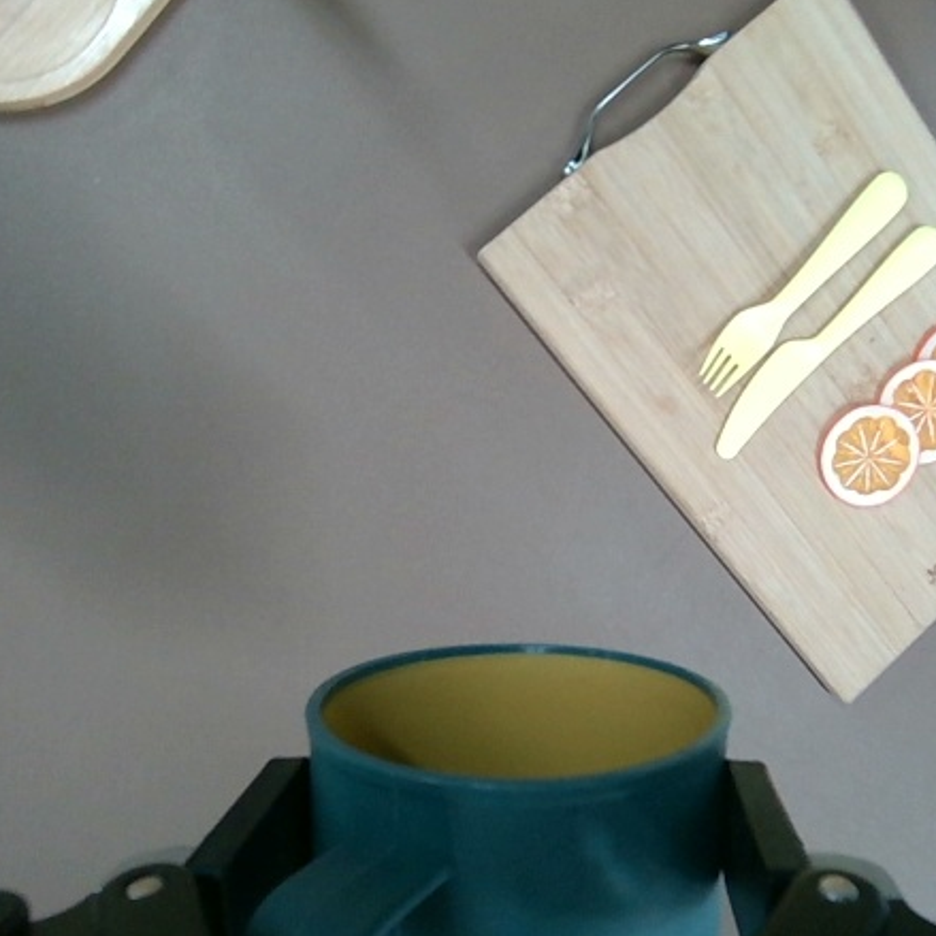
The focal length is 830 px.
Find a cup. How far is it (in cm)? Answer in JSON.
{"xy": [514, 798], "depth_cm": 11.8}
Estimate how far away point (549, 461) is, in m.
0.440
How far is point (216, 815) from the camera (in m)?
0.421
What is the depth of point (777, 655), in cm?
48.6
